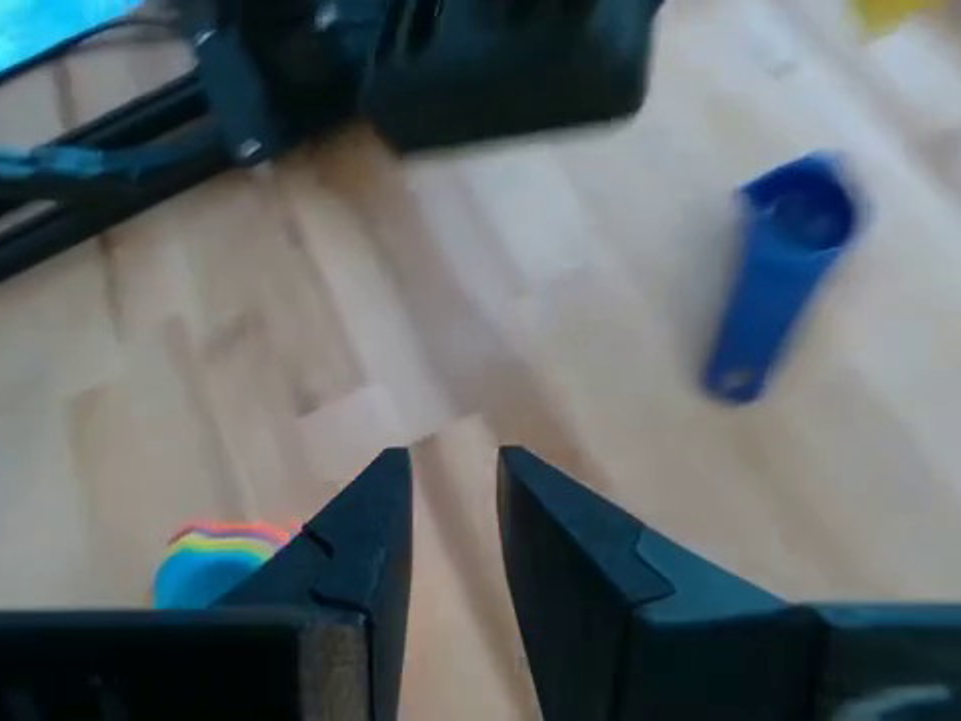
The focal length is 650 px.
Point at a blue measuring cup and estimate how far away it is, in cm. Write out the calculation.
Position in the image: (773, 269)
Endpoints: (760, 396), (809, 152)
Apparent size = sqrt((809 - 760)^2 + (396 - 152)^2) = 249 px
Physical size: about 13.0 cm
Depth = focal length * physical size / apparent size = 650 * 13.0 / 249 = 33.9 cm
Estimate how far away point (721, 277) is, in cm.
33.9
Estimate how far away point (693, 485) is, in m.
0.307
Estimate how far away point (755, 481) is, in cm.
30.3
